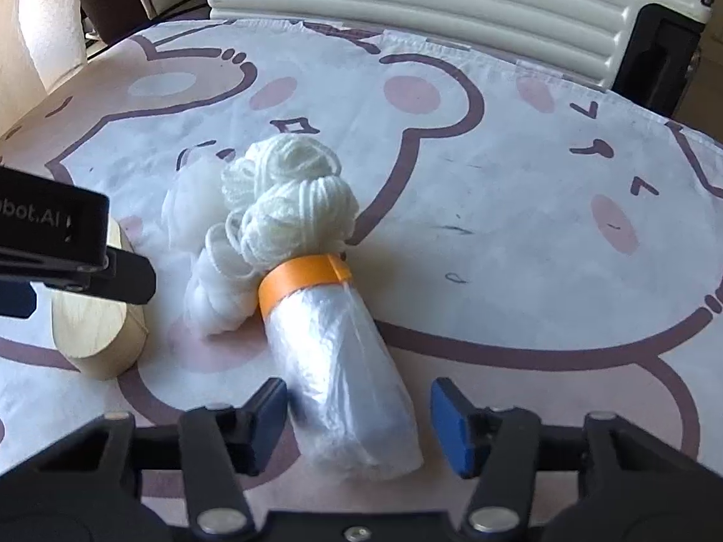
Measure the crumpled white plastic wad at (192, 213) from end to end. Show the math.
Real size ~ 4.8 cm
Endpoints: (179, 251), (214, 154)
Size in pixels = sqrt((214 - 179)**2 + (251 - 154)**2) = 103 px
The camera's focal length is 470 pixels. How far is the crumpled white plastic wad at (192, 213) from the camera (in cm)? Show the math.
Depth = focal length * real size / size in pixels = 470 * 4.8 / 103 = 21.9 cm
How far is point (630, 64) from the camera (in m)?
0.324
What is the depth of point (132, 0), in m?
0.428
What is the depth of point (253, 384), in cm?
19.7
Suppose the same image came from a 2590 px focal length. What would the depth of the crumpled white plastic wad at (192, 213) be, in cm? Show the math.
Depth = focal length * real size / size in pixels = 2590 * 4.8 / 103 = 120.7 cm
